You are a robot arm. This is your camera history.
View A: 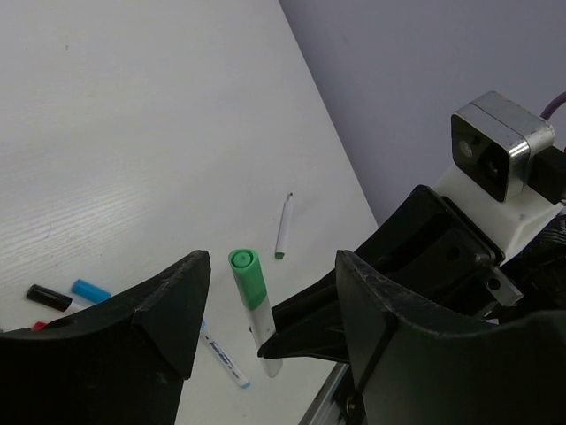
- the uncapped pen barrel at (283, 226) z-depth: 50.8 cm.
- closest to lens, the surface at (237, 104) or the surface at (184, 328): The surface at (184, 328).
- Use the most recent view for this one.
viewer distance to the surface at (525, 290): 21.2 cm.
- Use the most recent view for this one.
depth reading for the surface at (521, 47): 53.8 cm.
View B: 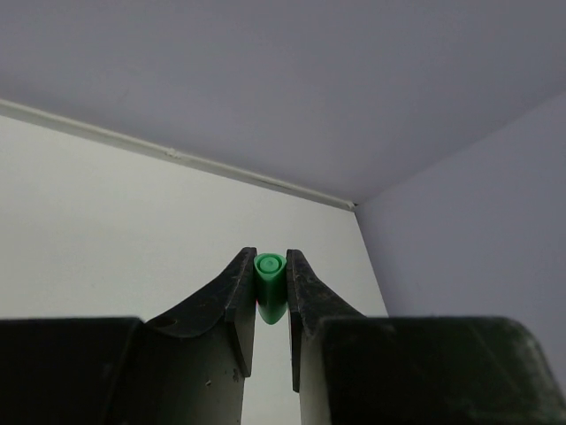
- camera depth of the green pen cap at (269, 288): 12.4 cm.
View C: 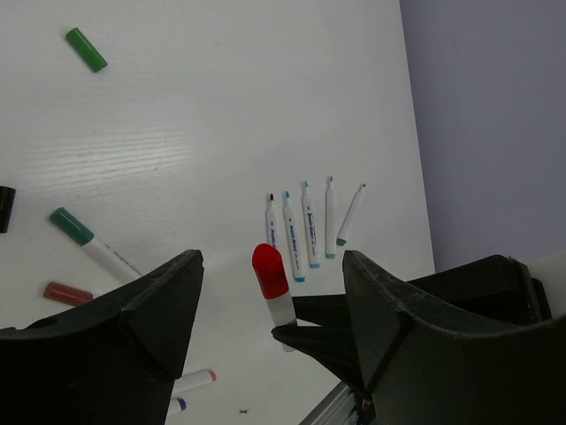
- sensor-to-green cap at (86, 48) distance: 25.7 cm.
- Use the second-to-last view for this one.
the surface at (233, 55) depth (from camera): 43.1 cm.
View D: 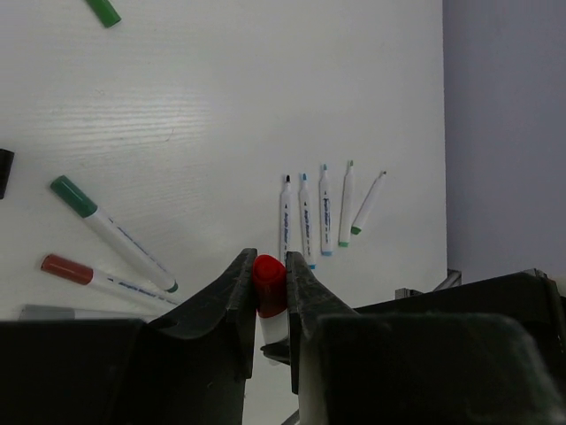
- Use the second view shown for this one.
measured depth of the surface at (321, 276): 69.3 cm.
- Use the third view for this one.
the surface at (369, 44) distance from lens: 56.3 cm.
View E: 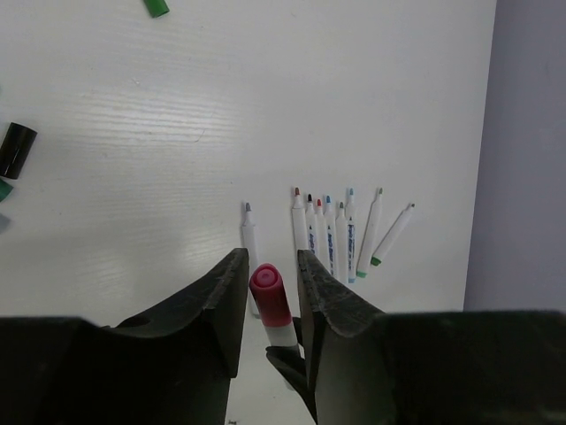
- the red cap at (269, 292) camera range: 12.8 cm.
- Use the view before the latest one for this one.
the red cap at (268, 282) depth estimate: 12.0 cm.
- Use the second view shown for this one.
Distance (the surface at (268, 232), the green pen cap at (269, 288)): 51.7 cm.
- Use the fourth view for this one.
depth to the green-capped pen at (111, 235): 25.4 cm.
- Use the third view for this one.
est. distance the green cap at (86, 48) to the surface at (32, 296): 18.4 cm.
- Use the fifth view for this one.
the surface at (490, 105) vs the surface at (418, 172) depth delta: 14.7 cm.
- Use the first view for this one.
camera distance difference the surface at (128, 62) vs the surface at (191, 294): 26.8 cm.
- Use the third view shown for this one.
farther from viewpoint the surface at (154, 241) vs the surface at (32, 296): The surface at (154, 241).
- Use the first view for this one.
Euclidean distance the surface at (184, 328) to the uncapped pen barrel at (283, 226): 40.0 cm.
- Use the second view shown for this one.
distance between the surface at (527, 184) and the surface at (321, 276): 45.4 cm.
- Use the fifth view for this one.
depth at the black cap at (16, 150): 19.0 cm.
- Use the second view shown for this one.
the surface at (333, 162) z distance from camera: 72.7 cm.
